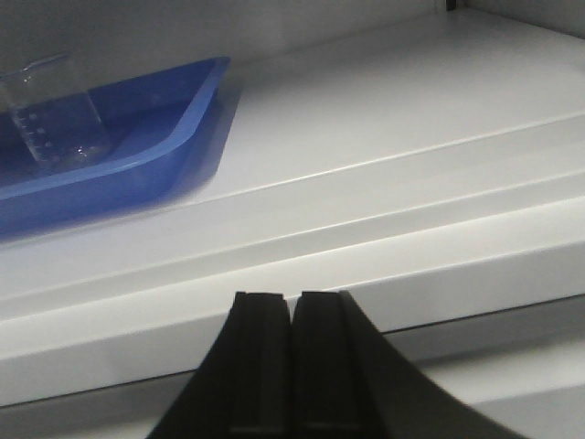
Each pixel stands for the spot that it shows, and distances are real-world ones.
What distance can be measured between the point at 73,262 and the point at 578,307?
212mm

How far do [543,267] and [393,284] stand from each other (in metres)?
0.057

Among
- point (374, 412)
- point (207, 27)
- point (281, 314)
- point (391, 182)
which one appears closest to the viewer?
point (374, 412)

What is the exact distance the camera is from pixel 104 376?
18.7 centimetres

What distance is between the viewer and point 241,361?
0.277 ft

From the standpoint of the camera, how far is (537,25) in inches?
15.12

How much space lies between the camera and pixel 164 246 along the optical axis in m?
0.204

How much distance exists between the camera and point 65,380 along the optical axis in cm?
18.8

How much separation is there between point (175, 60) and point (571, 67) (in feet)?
1.386

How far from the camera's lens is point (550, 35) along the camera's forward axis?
33.2cm

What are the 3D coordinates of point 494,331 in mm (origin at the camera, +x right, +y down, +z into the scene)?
(83, 53, 186)

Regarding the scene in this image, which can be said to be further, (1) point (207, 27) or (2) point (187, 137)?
(1) point (207, 27)

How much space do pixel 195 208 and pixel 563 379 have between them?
0.183m

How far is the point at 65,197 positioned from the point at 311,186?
0.120 metres

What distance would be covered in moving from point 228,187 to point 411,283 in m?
0.102

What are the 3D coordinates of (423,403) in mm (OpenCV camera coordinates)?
(20, 30, 69)

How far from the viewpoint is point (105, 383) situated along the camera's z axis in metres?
0.188

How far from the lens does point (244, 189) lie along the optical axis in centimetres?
22.3

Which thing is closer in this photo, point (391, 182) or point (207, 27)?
point (391, 182)

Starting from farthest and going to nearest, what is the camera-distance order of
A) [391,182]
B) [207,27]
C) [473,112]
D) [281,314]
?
[207,27] > [473,112] > [391,182] > [281,314]

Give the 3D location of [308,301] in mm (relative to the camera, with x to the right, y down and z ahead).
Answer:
(4, 22, 103)

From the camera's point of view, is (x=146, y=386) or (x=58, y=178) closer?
(x=146, y=386)

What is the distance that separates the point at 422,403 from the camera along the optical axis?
6.9 centimetres
